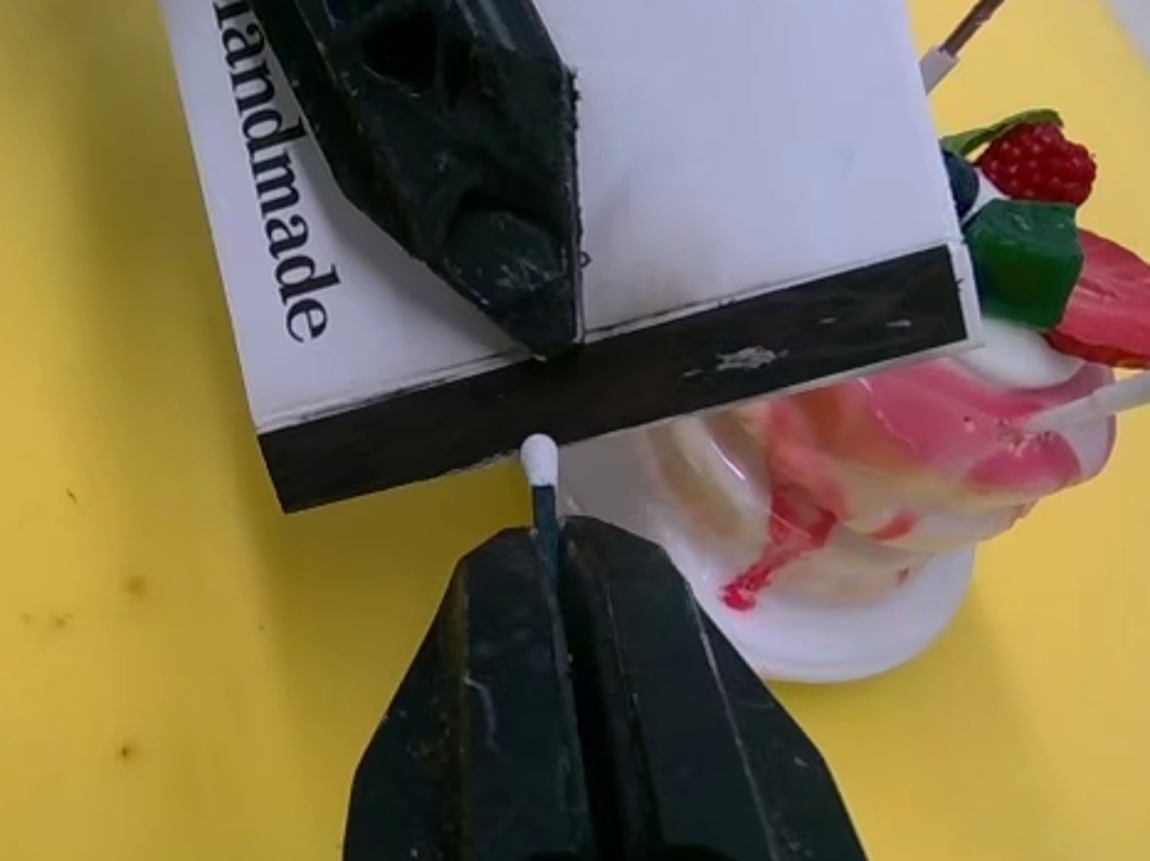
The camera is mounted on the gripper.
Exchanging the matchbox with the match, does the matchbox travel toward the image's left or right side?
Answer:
left
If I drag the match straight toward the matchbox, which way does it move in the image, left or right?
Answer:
right
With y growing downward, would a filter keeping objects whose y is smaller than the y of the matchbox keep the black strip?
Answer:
no
